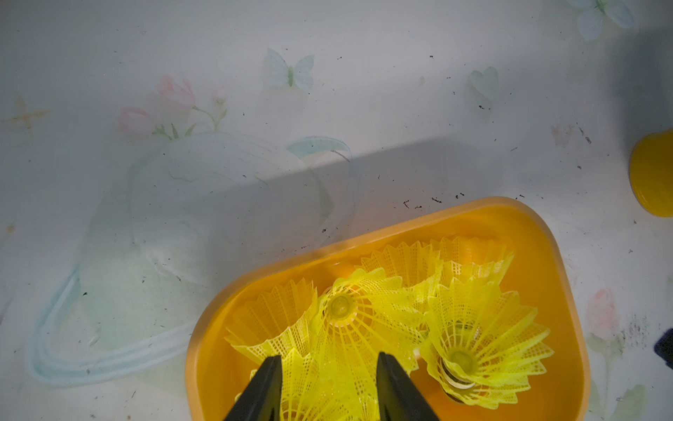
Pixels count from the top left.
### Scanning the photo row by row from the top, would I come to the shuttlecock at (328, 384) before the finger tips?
No.

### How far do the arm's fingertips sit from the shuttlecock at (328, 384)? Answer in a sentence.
The gap from the gripper tips to the shuttlecock at (328, 384) is around 5.9 centimetres.

